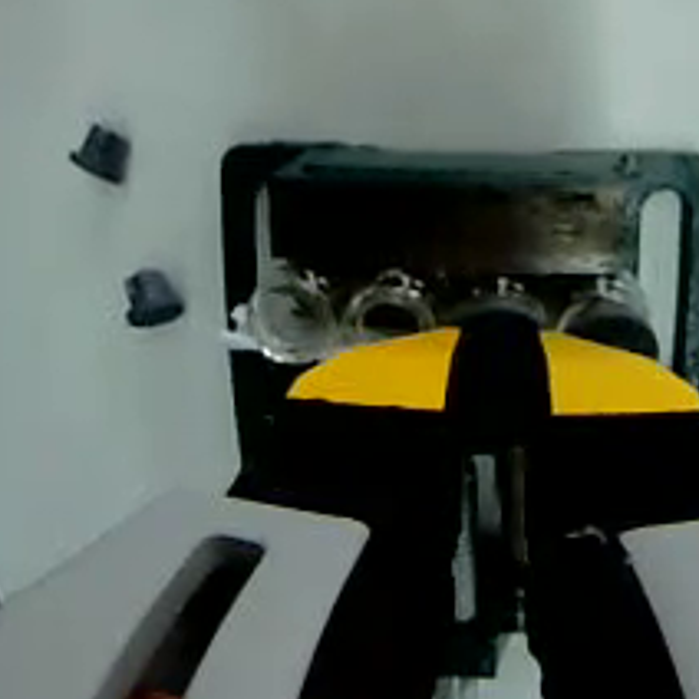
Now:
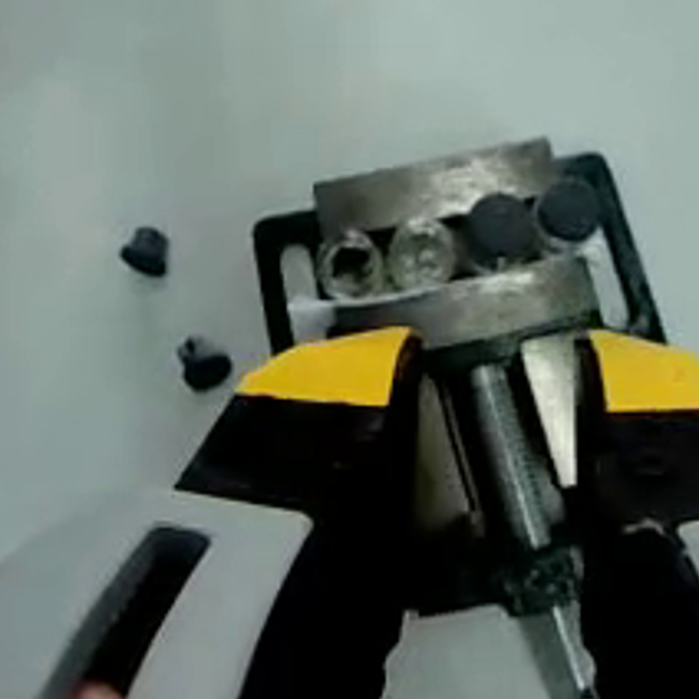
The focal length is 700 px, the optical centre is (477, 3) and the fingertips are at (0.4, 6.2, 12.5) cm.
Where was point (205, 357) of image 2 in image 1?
[161, 301]
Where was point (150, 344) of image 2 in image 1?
[101, 264]
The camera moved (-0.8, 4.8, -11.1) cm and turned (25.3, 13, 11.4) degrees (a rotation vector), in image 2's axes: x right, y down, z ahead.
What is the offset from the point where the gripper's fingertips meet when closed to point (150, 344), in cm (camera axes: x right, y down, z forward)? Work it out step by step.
In image 1: (101, 264)
Lens distortion: large, but it mostly cancels out here
Corrected for the turn = (101, 264) rotated by (-25.3, -13, -11.4) degrees = (-230, 1007)
Parallax in y = 1007 − 344 = 663 px
Pixels from centre = 1007 − 3 = 1004 px
Depth = (focal length × move down − pixels from centre × move ahead) / parallax = (700 × 4.8 − 1004 × (-11.1)) / 663 = (3360 − (-11144.4)) / 663 = 14504.4 / 663 = 21.9 cm
Right of the camera ≈ -12.3 cm
Down from the camera ≈ 12.8 cm
From the fingertips = (right, down, depth) − fingertips = (-12.3, 12.8, 21.9) − (0.4, 6.2, 12.5) = (-12.7, 6.6, 9.4) cm
Is that point where the fingertips would close? no
